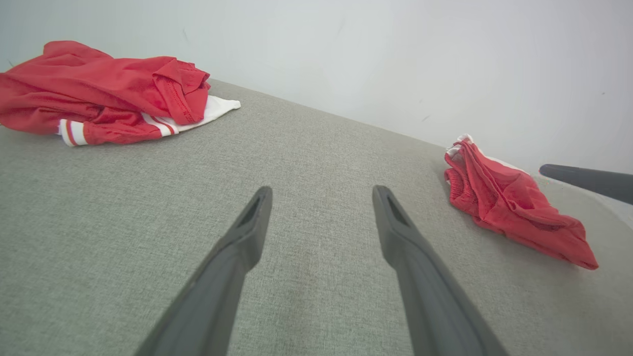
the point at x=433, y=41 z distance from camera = 52.3 centimetres.
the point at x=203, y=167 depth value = 24.6 centimetres.
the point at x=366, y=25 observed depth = 51.6 centimetres.
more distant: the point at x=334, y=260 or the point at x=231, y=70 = The point at x=231, y=70.
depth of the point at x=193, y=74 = 32.3 centimetres.
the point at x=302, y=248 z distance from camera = 20.3 centimetres.
